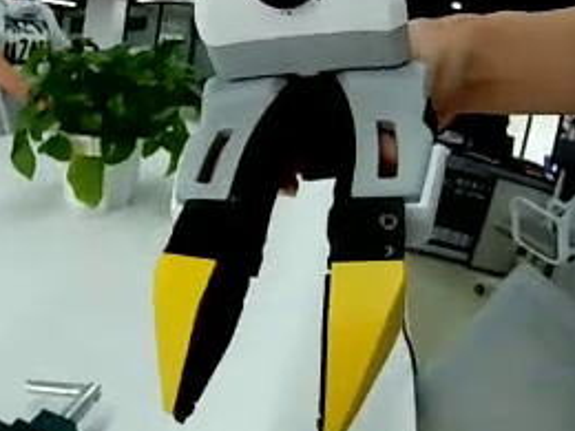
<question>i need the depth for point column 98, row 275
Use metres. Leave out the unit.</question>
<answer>0.546</answer>
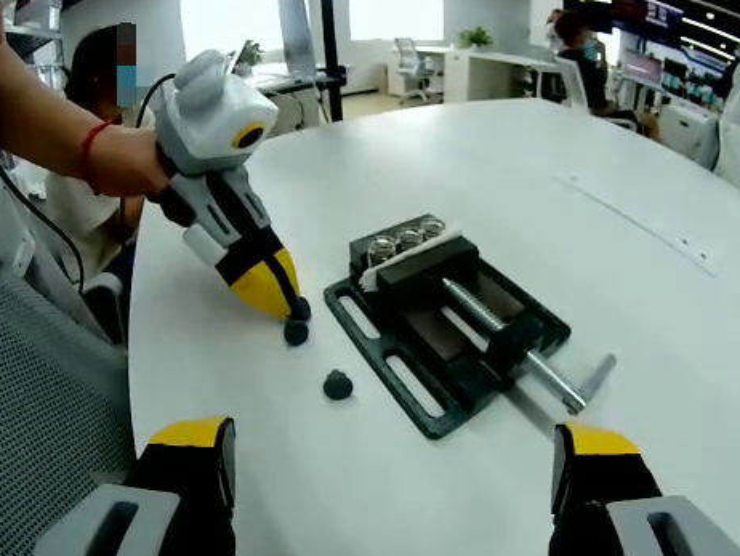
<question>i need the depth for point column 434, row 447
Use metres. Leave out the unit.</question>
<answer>0.181</answer>
